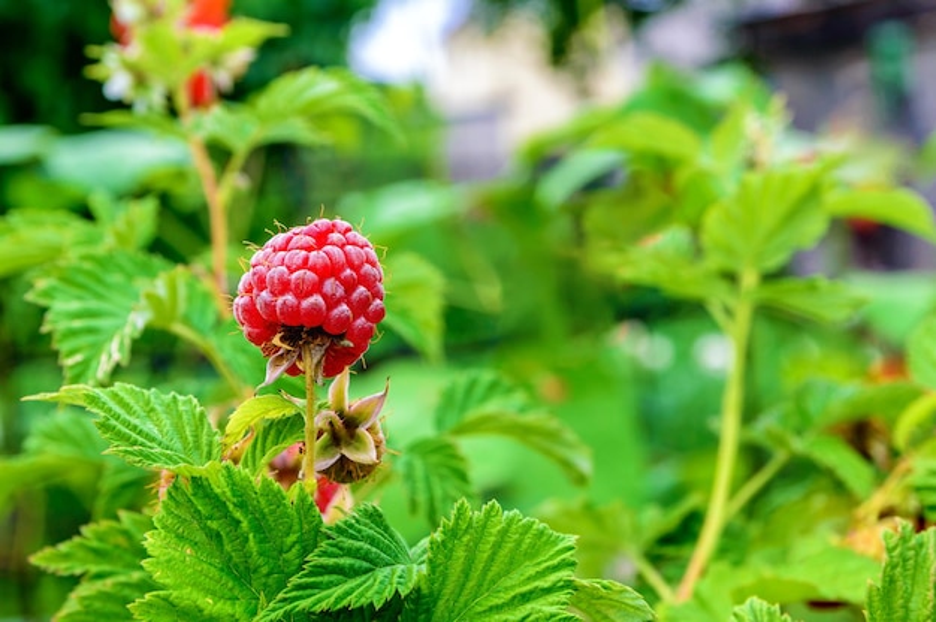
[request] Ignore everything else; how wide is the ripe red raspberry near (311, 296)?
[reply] It measures about 2cm.
